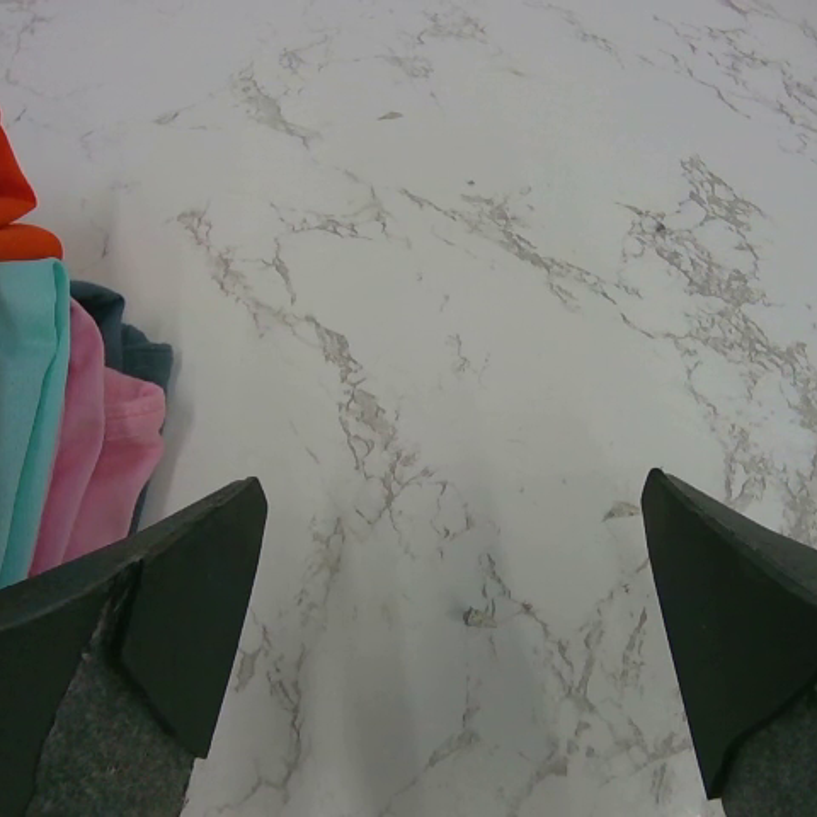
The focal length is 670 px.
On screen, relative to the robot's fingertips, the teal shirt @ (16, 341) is higher.
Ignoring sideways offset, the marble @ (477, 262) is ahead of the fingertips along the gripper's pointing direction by 151 mm.
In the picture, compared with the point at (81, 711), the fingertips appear higher.
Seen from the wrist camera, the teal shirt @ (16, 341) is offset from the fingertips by 117 mm left.
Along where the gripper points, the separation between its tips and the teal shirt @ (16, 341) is 47 mm.
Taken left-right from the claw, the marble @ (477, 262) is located 10 mm right.
